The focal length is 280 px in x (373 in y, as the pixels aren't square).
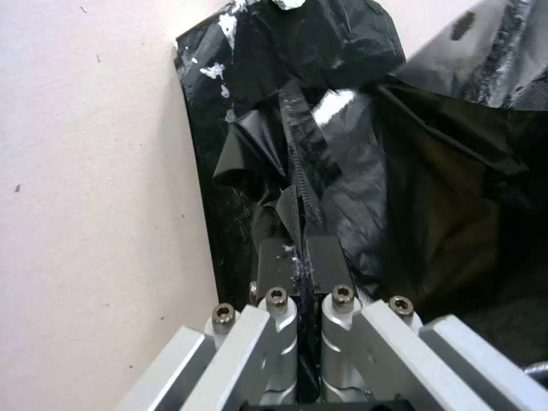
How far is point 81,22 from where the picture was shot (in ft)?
1.06

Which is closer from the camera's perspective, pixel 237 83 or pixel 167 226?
pixel 237 83

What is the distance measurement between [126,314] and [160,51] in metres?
0.29

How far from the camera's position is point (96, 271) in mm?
388

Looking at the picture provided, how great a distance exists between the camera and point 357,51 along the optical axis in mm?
347

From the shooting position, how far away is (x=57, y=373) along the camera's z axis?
1.296 feet

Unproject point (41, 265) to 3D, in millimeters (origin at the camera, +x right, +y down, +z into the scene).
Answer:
(-306, 55, 364)

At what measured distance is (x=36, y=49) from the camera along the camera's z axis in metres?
0.31

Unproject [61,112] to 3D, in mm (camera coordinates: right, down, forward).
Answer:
(-259, -88, 336)

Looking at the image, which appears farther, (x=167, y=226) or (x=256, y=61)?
(x=167, y=226)

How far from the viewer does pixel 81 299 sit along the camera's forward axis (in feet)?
1.27

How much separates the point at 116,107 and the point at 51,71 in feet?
0.24

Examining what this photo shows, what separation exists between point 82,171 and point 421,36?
530 mm

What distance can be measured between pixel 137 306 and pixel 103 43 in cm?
27.3

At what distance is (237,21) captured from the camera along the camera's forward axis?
338 millimetres

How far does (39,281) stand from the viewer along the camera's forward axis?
1.202ft

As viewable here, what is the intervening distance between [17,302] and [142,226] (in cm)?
16.9

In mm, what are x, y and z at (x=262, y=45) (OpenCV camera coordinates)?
(-13, -151, 342)

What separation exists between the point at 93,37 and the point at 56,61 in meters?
0.05

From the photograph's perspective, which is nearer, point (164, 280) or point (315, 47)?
point (315, 47)

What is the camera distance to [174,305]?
0.43m
